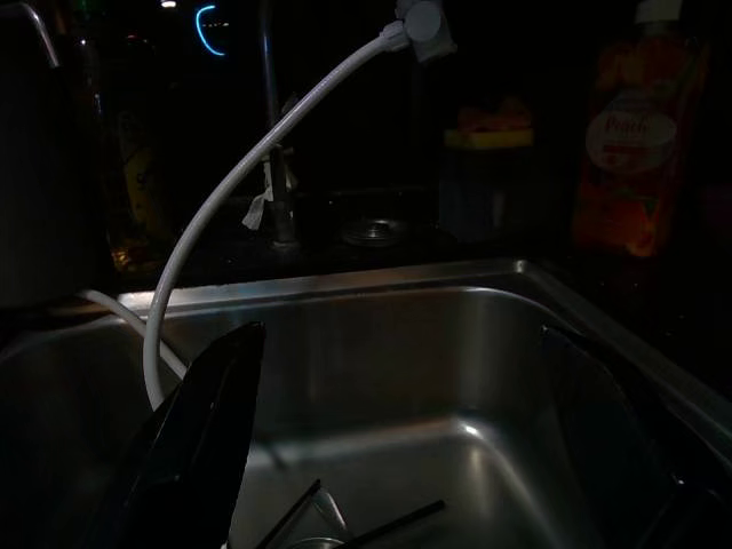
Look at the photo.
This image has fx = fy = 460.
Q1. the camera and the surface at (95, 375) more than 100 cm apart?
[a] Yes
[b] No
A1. b

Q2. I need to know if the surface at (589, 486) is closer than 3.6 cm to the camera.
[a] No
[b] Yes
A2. a

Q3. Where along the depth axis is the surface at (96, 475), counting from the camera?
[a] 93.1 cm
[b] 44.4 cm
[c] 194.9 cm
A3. b

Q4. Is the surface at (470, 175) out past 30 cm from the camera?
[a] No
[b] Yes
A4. b

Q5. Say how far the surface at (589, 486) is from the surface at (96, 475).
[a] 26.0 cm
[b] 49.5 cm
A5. b

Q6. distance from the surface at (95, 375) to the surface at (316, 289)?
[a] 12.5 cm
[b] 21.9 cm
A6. b

